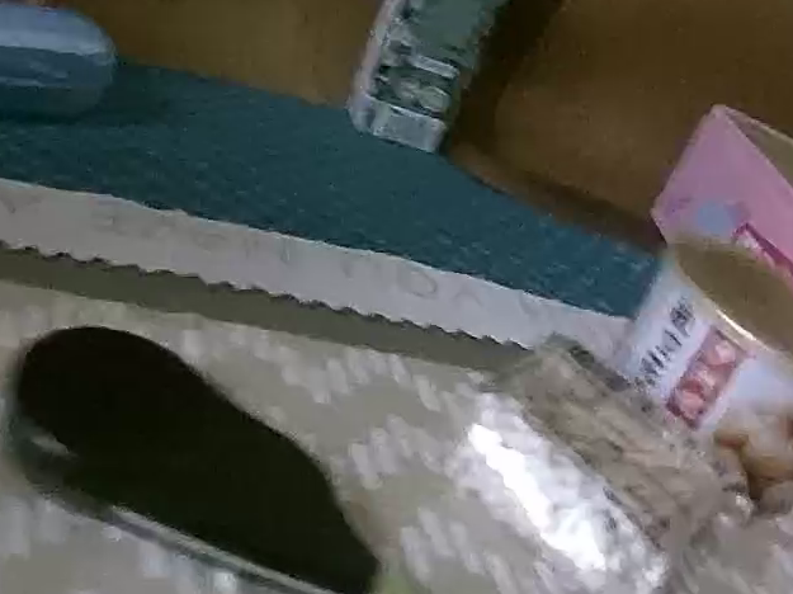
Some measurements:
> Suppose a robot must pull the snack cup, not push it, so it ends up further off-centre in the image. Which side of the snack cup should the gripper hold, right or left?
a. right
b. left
a
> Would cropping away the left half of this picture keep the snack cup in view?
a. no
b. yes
b
